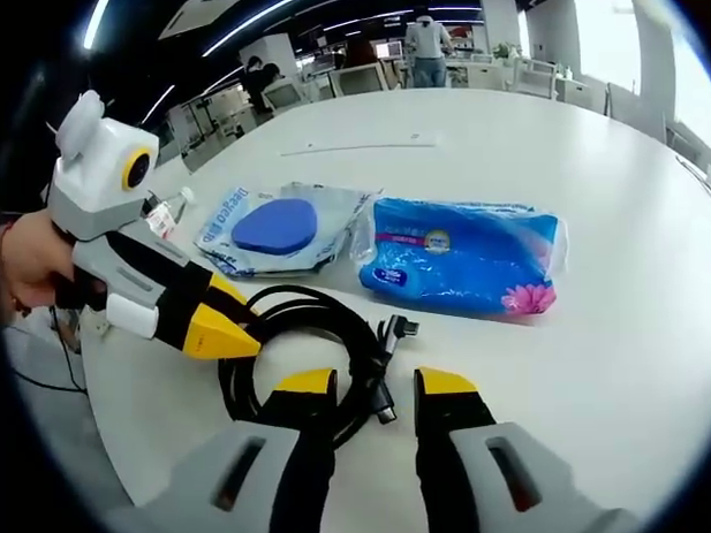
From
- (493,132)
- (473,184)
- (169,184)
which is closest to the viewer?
(473,184)

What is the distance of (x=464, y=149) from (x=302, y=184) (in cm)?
22.1

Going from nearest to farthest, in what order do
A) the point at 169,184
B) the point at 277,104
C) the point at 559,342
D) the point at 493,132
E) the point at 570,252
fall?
the point at 559,342
the point at 570,252
the point at 493,132
the point at 169,184
the point at 277,104

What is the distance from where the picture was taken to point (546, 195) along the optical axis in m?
0.19

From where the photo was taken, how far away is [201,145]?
3.73m

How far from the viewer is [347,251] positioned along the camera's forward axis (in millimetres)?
199

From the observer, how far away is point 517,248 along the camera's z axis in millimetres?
136

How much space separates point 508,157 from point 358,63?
194.8cm

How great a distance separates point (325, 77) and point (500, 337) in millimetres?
3916

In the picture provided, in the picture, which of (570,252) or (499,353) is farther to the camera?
(570,252)

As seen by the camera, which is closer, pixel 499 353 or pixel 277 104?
pixel 499 353

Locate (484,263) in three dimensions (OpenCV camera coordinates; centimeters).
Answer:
(8.6, -0.2, 14.6)

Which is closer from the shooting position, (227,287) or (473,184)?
(227,287)

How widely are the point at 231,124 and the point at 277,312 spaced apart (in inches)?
195.33

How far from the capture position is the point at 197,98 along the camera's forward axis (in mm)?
3285

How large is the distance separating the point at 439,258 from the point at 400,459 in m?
0.13

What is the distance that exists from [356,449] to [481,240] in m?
0.15

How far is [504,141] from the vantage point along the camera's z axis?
0.927 feet

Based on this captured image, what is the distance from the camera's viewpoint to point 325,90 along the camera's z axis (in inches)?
114.43

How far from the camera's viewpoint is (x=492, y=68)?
1.70 meters

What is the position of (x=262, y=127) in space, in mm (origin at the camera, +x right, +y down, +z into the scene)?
(-372, -536, 781)

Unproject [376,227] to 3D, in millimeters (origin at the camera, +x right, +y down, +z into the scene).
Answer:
(15, -28, 169)

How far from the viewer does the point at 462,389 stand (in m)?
0.08
